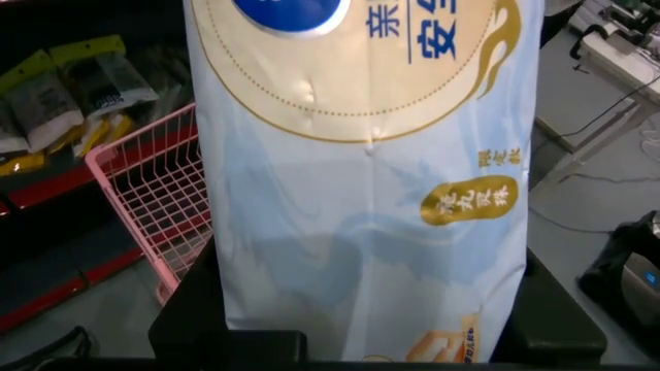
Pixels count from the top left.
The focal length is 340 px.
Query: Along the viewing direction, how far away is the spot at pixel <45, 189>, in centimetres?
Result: About 74.1cm from the camera.
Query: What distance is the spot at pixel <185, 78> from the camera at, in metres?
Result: Looks like 0.906m.
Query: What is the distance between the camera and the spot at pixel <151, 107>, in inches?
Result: 32.4in.
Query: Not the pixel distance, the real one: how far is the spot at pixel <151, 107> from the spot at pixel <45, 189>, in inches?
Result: The distance is about 11.4in.
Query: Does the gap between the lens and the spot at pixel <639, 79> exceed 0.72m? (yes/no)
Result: Yes
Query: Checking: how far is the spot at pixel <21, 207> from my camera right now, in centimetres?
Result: The camera is 72.1cm from the spot at pixel <21, 207>.
